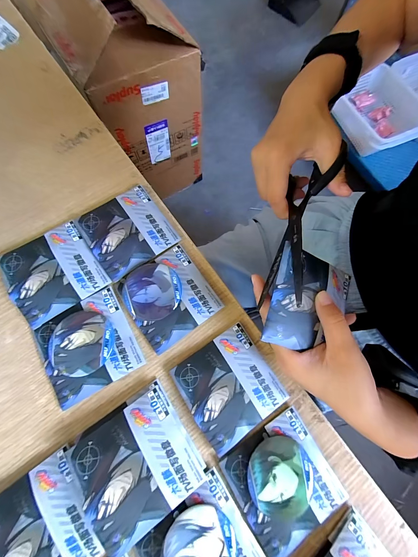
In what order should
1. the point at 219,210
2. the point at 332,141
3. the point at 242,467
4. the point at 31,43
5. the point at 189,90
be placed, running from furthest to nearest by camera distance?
the point at 219,210 → the point at 189,90 → the point at 31,43 → the point at 242,467 → the point at 332,141

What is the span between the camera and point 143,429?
0.22 meters

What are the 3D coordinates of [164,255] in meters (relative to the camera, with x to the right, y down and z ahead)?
(-0.047, -0.029, 0.261)

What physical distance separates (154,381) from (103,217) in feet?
0.58

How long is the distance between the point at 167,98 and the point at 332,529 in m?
0.84

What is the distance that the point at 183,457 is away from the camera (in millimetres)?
219

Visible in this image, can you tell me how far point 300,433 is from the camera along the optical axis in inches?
9.16

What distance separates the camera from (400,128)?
2.790 ft

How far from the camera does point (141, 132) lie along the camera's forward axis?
65.8 centimetres

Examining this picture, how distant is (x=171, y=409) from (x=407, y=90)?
4.385 feet

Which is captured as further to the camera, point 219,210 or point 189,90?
point 219,210

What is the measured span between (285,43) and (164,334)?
5.839ft

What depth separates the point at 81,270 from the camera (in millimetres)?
253

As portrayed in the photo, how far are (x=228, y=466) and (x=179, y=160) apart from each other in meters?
0.88

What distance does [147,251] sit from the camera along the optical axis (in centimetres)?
25.9

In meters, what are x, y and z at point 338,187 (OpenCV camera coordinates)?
(0.116, -0.083, 0.198)

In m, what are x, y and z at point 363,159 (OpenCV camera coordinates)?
(0.647, -0.506, 0.910)

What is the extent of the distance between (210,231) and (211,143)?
454 millimetres

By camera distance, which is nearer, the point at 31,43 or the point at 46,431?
the point at 46,431

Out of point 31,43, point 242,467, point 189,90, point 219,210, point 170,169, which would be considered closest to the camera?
point 242,467

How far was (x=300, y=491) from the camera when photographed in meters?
0.21

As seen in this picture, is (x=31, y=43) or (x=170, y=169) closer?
(x=31, y=43)

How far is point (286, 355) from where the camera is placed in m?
0.20
